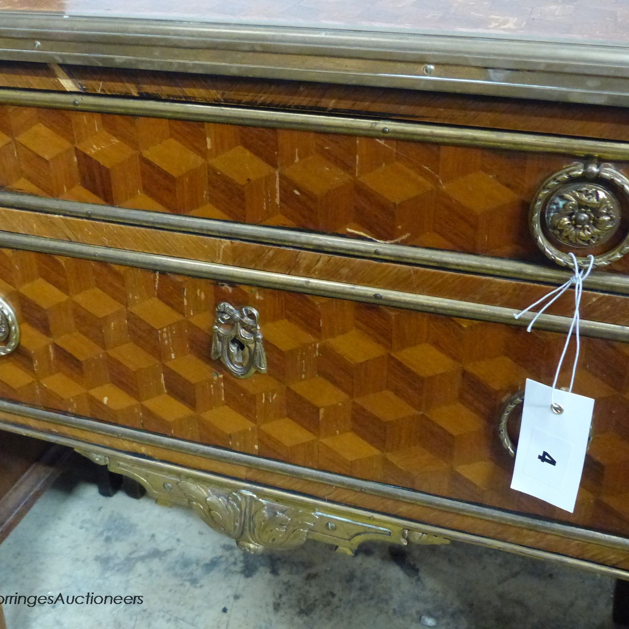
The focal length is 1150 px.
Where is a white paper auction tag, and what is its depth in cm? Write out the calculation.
Position in the image: (552, 445)
Edges: (549, 501), (555, 390)
Size in pixels = sqrt((555 - 549)**2 + (501 - 390)**2) = 111 px
Actual size ~ 7.0 cm
Distance from the camera = focal length * actual size / size in pixels = 1150 * 7.0 / 111 = 72.5 cm
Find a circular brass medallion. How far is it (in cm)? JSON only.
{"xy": [586, 213], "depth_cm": 66.5}
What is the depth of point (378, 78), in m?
0.668
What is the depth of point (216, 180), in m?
0.749
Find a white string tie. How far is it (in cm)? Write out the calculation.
Position in the image: (574, 320)
Edges: (555, 412), (572, 253)
Size in pixels = sqrt((572 - 555)**2 + (412 - 253)**2) = 160 px
Actual size ~ 9.5 cm
Distance from the camera = focal length * actual size / size in pixels = 1150 * 9.5 / 160 = 68.3 cm
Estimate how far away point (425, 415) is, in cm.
76.9
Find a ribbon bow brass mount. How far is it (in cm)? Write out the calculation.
Position in the image: (238, 340)
Edges: (225, 301), (250, 376)
Size in pixels = sqrt((250 - 225)**2 + (376 - 301)**2) = 79 px
Actual size ~ 5.4 cm
Distance from the camera = focal length * actual size / size in pixels = 1150 * 5.4 / 79 = 78.6 cm
